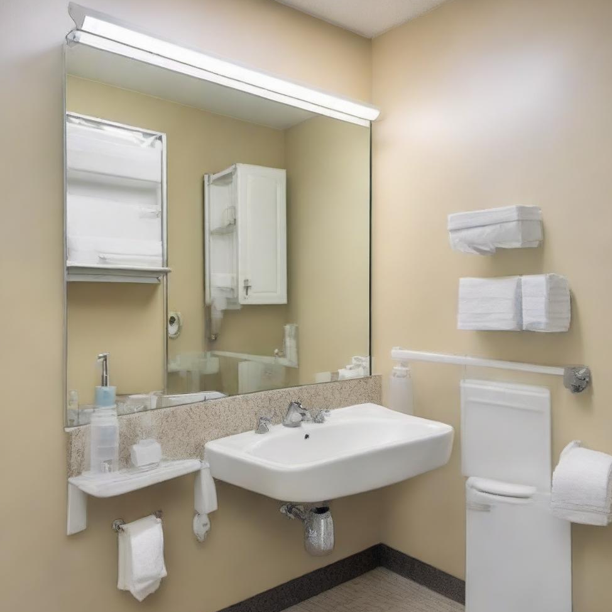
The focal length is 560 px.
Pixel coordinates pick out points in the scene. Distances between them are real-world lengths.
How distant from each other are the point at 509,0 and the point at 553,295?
1083mm

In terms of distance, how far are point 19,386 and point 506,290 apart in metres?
1.53

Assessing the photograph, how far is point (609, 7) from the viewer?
5.73ft

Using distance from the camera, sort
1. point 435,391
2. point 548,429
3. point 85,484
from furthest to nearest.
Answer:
point 435,391, point 548,429, point 85,484

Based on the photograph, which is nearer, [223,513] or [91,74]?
[91,74]

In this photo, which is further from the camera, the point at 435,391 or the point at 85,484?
the point at 435,391

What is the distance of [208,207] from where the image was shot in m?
1.97

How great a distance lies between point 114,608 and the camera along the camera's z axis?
69.7 inches

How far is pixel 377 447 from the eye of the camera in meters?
1.72

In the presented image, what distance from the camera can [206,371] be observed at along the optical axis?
1.96 m

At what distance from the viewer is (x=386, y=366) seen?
8.15 ft

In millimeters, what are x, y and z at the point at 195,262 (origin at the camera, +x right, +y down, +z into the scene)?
(-379, -148, 1941)

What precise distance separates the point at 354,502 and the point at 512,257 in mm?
1227

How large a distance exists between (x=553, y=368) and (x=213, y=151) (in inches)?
54.5

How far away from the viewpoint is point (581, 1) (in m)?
1.81

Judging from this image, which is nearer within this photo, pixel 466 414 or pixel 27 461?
pixel 27 461

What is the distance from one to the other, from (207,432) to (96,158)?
959 mm

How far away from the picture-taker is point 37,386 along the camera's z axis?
1.64 m

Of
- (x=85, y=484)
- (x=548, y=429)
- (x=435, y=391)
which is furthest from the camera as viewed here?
(x=435, y=391)

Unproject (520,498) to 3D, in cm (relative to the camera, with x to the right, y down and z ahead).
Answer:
(75, 67, 195)

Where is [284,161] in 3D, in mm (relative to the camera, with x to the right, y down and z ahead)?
(-84, -563, 2205)

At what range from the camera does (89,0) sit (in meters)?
1.73

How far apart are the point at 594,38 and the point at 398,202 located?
915 millimetres
